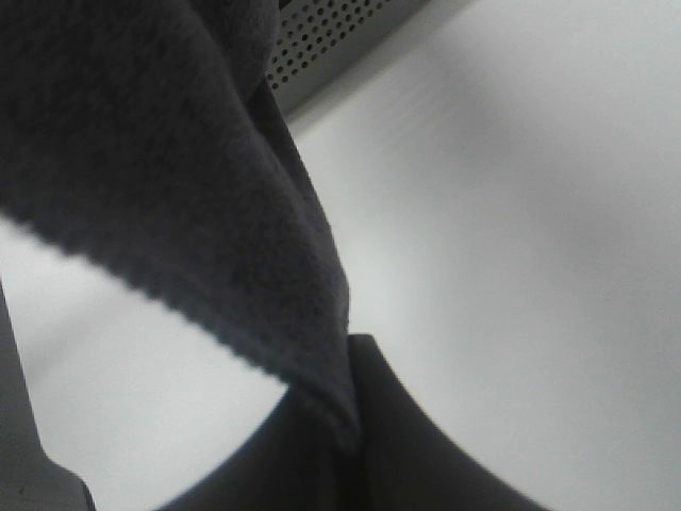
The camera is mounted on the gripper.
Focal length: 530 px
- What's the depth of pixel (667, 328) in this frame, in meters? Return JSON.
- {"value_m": 0.272}
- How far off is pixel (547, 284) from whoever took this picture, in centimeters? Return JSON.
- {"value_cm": 30.5}
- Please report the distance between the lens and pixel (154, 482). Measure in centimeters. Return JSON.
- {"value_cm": 34.6}
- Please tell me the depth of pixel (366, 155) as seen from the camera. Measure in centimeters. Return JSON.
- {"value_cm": 42.2}
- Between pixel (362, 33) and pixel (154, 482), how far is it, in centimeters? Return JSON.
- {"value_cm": 38.2}
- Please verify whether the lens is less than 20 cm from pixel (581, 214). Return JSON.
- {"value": false}
